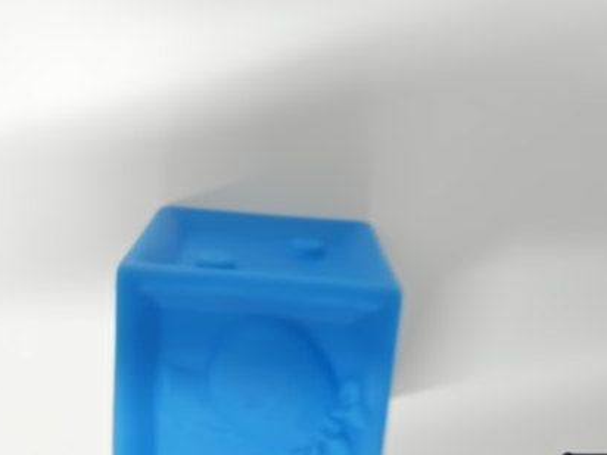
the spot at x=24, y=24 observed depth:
17.7 centimetres
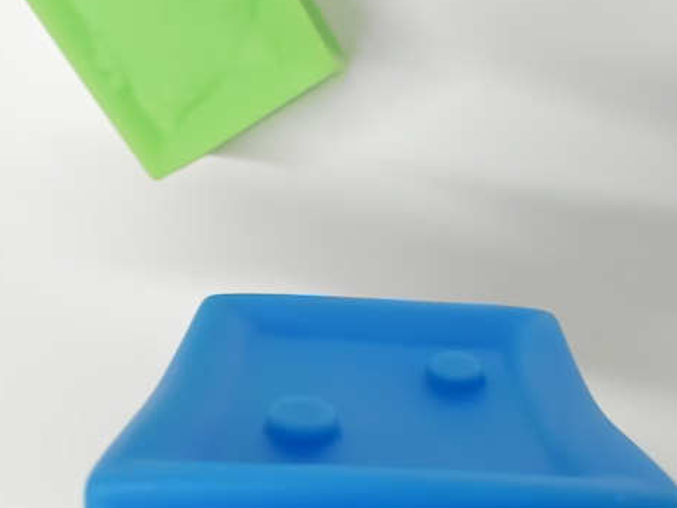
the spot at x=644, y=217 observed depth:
23.4 centimetres
